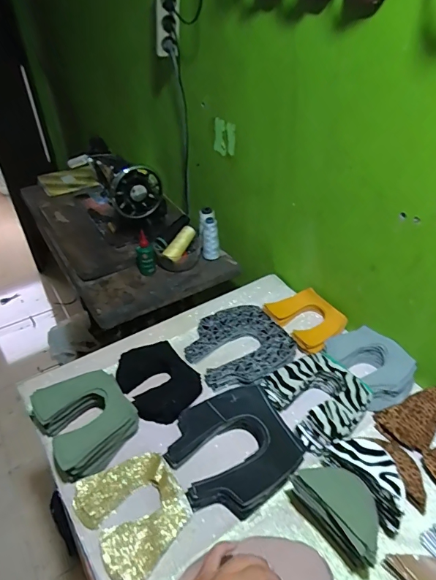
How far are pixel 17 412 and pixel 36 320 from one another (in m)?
0.578

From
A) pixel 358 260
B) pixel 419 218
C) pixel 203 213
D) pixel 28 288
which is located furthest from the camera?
pixel 28 288

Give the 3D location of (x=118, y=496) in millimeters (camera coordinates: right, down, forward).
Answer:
(-146, 301, 596)

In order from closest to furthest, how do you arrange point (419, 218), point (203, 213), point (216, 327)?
point (419, 218)
point (216, 327)
point (203, 213)

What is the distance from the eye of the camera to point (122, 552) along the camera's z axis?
537 millimetres

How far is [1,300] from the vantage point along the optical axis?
2189mm

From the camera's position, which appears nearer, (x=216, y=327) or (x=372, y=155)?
(x=372, y=155)

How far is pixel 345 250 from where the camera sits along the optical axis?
786 mm

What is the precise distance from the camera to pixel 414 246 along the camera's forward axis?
64.5 cm

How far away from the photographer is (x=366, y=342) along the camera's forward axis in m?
0.770

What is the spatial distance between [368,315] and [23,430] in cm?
134.8

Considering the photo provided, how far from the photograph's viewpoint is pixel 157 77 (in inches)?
42.64

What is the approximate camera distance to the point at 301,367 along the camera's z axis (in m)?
0.725

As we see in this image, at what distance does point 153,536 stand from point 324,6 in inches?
31.11

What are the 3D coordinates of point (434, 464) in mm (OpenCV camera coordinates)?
(319, 259, 603)

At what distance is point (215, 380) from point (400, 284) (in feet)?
1.206

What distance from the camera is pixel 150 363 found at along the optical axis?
2.496 feet

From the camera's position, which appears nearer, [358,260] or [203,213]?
[358,260]

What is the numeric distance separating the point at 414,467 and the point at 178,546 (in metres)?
0.355

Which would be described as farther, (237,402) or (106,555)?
(237,402)

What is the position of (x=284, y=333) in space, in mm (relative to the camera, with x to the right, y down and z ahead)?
(134, 87, 818)

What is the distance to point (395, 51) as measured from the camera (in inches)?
21.19

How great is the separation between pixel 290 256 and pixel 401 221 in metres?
0.347
